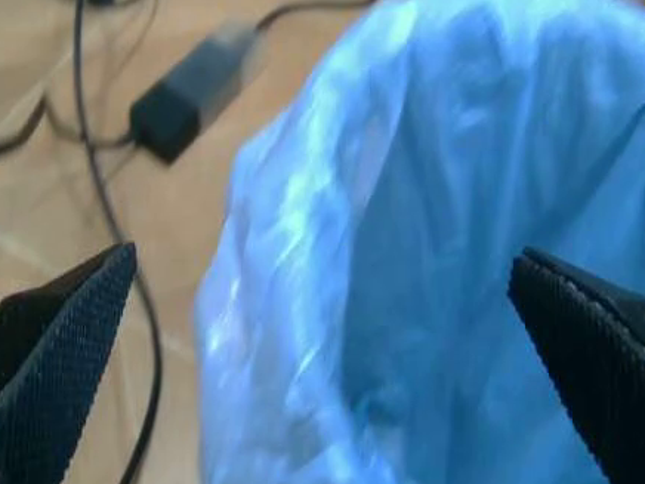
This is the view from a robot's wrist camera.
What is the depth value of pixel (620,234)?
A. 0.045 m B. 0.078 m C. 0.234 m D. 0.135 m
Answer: C
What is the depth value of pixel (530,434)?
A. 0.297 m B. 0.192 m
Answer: A
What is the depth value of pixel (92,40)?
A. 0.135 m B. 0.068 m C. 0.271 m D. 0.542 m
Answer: D
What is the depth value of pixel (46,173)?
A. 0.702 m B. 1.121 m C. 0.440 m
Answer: C
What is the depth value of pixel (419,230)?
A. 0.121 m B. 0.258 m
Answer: B
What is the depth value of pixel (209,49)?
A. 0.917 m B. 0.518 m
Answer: B
